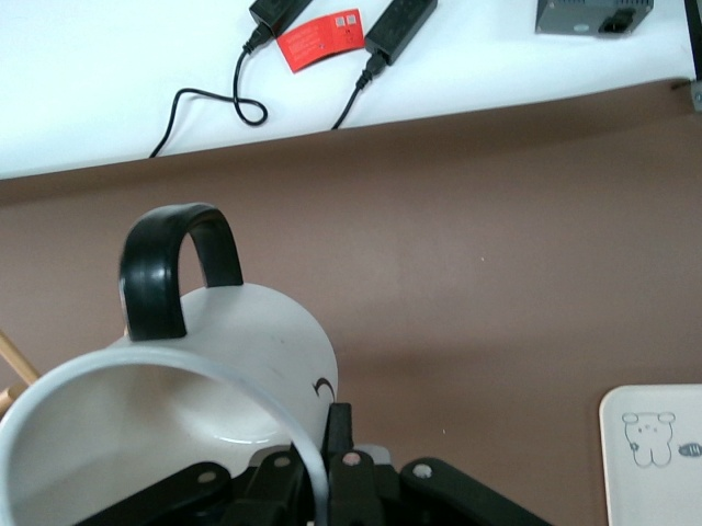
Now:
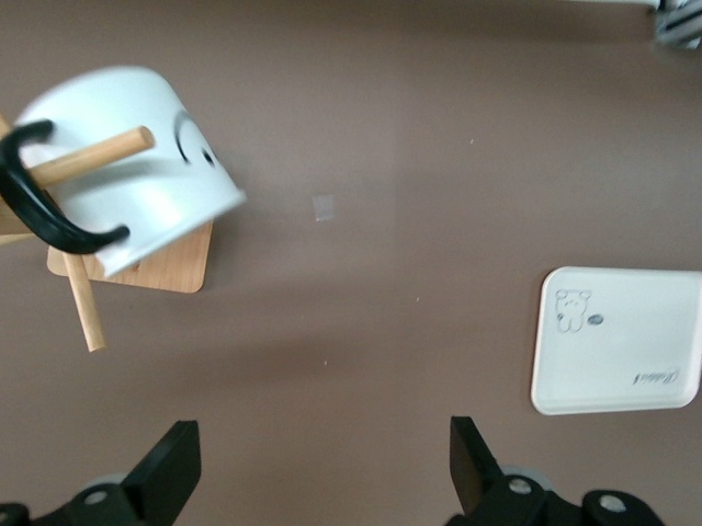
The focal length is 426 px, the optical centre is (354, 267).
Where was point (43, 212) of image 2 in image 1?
moved
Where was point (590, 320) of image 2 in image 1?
[683, 451]
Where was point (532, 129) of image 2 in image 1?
[551, 236]
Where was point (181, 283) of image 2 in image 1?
hidden
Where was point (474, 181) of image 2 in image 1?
[490, 300]
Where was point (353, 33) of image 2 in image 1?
[346, 184]
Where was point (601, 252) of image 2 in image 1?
[678, 362]
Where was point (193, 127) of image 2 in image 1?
[122, 347]
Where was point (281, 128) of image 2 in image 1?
[290, 279]
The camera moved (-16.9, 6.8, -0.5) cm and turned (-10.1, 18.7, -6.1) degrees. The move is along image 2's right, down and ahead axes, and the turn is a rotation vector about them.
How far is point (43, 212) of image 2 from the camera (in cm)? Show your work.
Match in image 1: it moved, so can't triangulate
Depth by eye ≈ 18.8 cm
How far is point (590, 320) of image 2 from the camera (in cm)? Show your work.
Match in image 1: (683, 451)
Lens distortion: small
Corrected for the turn = (683, 451) rotated by (10.1, -18.7, 6.1) degrees = (477, 366)
Disparity in x = 477 - 590 = -113 px
Pixels from centre = 477 - 354 = 123 px
Depth = (focal length * move right - pixels from centre * move ahead) / disparity = (426 * (-16.9) - 123 * (-0.5)) / (-113) = (-7199.4 - (-61.5)) / (-113) = -7137.9 / (-113) = 63.2 cm
